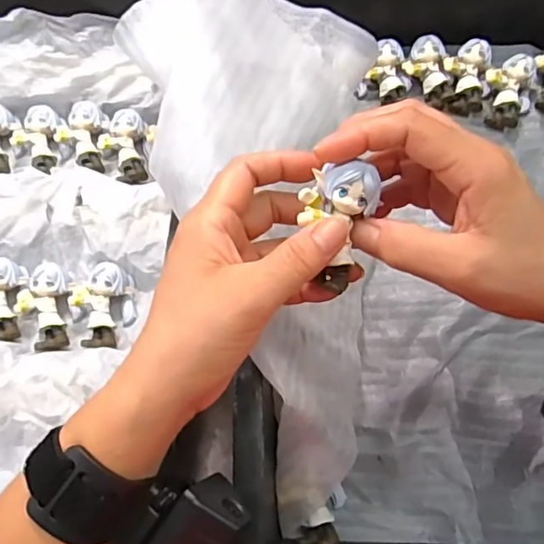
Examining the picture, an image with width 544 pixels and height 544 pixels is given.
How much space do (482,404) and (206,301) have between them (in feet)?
0.79

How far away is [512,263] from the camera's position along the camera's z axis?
0.24 m

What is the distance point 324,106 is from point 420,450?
23.9 cm

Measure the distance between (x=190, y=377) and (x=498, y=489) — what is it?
238mm

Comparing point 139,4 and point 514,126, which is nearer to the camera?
point 139,4

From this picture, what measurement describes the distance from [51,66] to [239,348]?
347 mm

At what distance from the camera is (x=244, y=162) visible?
26.1 cm

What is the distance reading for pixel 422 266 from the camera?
0.24 metres

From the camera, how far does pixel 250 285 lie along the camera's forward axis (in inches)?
8.95

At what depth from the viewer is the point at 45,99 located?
462mm

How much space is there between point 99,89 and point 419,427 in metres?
0.36

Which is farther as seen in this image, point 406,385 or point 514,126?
point 514,126

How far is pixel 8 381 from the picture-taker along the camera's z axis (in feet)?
1.19

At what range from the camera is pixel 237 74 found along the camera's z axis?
1.117 feet

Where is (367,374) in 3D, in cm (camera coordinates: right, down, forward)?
(6.8, 7.4, 39.1)

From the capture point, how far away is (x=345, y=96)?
40.0 centimetres

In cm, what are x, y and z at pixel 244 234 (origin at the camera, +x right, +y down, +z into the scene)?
(-1.3, -1.7, 26.9)

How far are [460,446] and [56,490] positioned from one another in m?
0.25

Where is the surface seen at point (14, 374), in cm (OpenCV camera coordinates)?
(-17.1, 7.0, 36.8)

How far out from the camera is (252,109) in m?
0.34
